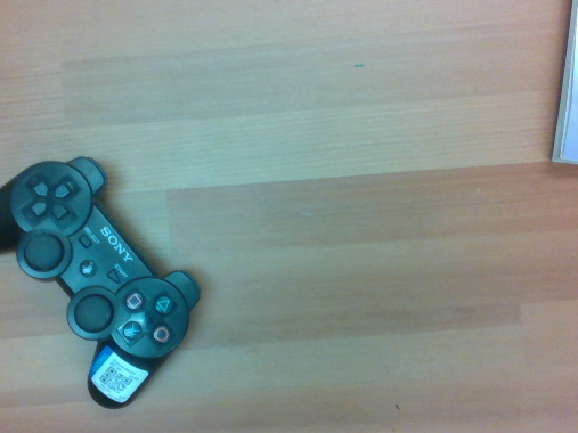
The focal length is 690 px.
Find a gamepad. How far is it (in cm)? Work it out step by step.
Position in the image: (48, 215)
Endpoints: (12, 179), (162, 362)
Size in the image = sqrt((162 - 12)**2 + (362 - 179)**2) = 237 px
True size ~ 13.9 cm
Depth = focal length * true size / size in the image = 690 * 13.9 / 237 = 40.5 cm
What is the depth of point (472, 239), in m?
0.439
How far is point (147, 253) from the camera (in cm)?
44.5
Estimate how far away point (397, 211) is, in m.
0.441
